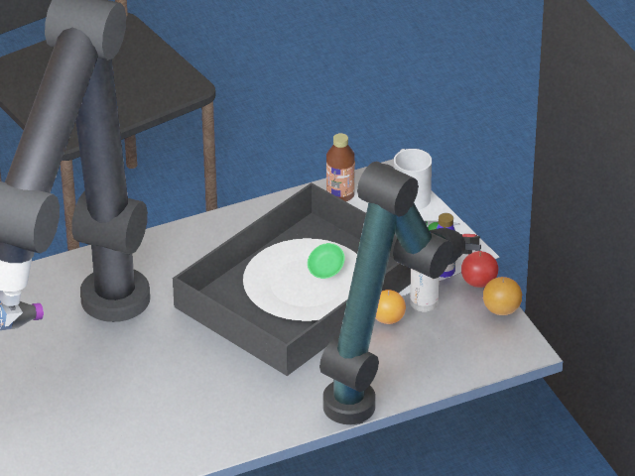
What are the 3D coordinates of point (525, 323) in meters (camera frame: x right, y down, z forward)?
(0.402, 0.166, 4.919)

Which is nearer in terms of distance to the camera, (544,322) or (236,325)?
(236,325)

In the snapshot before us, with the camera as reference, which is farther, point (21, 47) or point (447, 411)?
point (21, 47)

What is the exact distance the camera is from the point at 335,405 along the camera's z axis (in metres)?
4.694

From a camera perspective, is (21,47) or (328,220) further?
(21,47)

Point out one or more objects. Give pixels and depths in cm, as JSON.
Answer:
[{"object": "bottle", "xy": [340, 169], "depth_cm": 515.7}]

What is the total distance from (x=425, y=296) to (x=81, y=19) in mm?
915

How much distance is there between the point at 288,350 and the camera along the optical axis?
187.74 inches

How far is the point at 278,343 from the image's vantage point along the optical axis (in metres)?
4.772

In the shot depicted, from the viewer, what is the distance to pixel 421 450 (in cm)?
562.6

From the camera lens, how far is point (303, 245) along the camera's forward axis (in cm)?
508.2

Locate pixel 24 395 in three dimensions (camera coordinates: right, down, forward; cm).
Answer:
(-55.0, 29.5, 477.1)

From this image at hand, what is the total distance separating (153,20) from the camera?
6.931 metres

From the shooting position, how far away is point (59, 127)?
172.75 inches

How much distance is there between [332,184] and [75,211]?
2.022 feet

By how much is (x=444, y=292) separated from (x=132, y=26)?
56.82 inches

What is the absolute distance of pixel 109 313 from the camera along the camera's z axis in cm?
491.3

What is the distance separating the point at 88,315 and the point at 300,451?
549 millimetres
